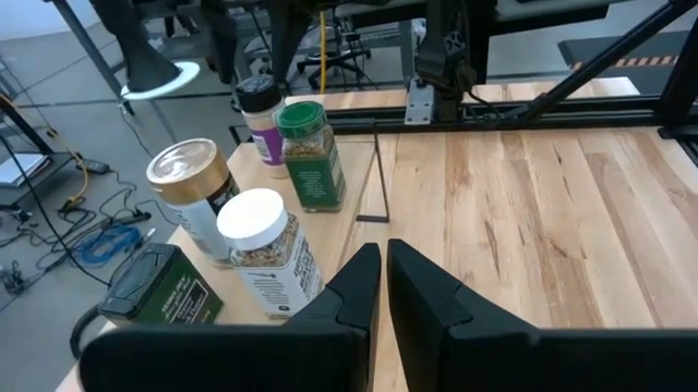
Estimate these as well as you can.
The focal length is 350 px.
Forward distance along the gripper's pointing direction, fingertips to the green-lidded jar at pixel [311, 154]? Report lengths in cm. 22 centimeters
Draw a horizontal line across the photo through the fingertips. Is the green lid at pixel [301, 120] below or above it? above
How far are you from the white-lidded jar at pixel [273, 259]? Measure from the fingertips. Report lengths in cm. 14 centimeters
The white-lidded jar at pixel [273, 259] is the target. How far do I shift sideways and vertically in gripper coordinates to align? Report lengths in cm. left: 6 centimeters, then down: 6 centimeters
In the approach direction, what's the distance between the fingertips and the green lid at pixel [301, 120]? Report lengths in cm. 21 centimeters
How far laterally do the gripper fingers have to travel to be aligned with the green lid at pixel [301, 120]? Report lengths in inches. left: 2 inches
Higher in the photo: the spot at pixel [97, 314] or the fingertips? the fingertips
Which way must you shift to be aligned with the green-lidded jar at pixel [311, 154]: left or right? left
